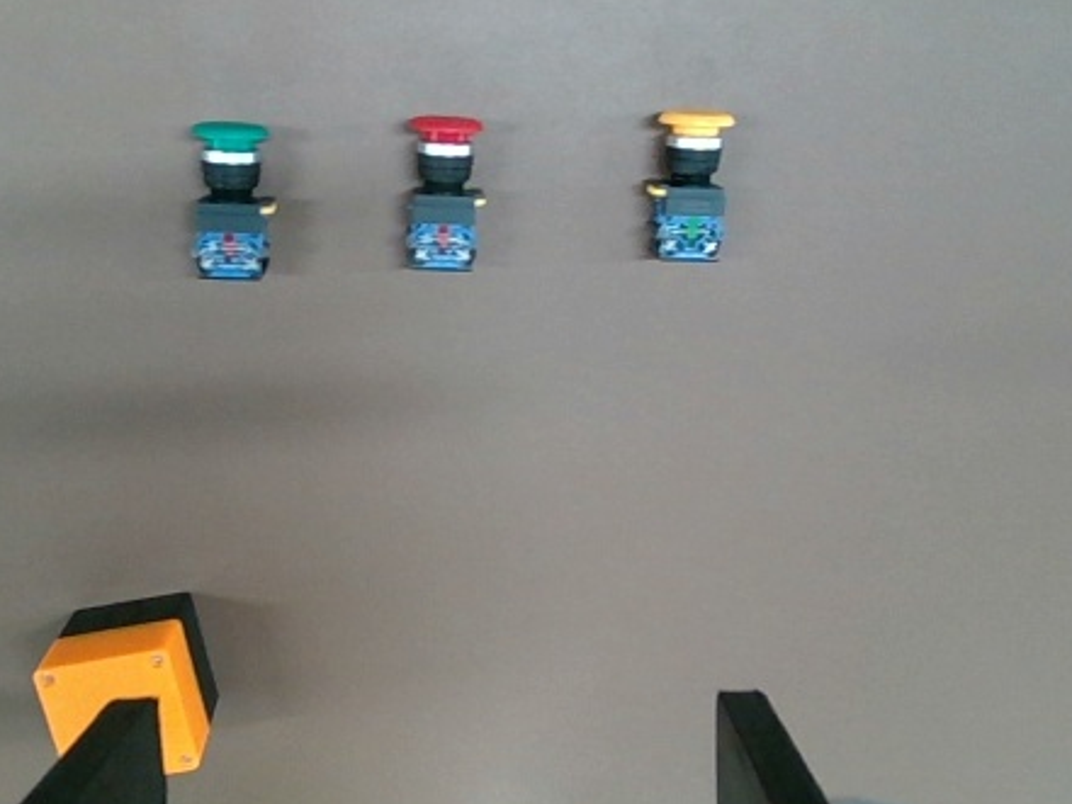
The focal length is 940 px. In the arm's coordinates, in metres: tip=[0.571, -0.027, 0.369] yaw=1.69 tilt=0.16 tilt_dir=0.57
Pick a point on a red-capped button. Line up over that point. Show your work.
Red-capped button: at (450, 132)
Spot straight below the gripper: (426, 304)
Offset right in the image ≈ 0.015 m
Offset up in the image ≈ 0.093 m
Image right, in the arm's axes = (cos(yaw), sin(yaw)) = (cos(1.69), sin(1.69)) = (-0.119, 0.993)
Image up, in the arm's axes = (-sin(yaw), cos(yaw)) = (-0.993, -0.119)
Move = offset right · image right + offset up · image up = 0.015 · (-0.119, 0.993) + 0.093 · (-0.993, -0.119) = (-0.094, 0.004) m
Goal = tip + move = (0.571, -0.027) + (-0.094, 0.004) = (0.477, -0.023) m
Length of the move = √((-0.094)² + 0.004²) = 0.094 m
Lined up to begin with (within 0.02 m)? 0.094 ≥ 0.02, so no
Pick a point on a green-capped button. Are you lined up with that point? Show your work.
Green-capped button: at (222, 134)
Spot straight below the gripper: (426, 304)
Offset right in the image ≈ -0.097 m
Offset up in the image ≈ 0.093 m
Image right, in the arm's axes = (cos(yaw), sin(yaw)) = (cos(1.69), sin(1.69)) = (-0.119, 0.993)
Image up, in the arm's axes = (-sin(yaw), cos(yaw)) = (-0.993, -0.119)
Move = offset right · image right + offset up · image up = -0.097 · (-0.119, 0.993) + 0.093 · (-0.993, -0.119) = (-0.081, -0.107) m
Goal = tip + move = (0.571, -0.027) + (-0.081, -0.107) = (0.490, -0.134) m
Length of the move = √((-0.081)² + (-0.107)²) = 0.134 m
Lined up (within 0.02 m)? 0.134 ≥ 0.02, so no
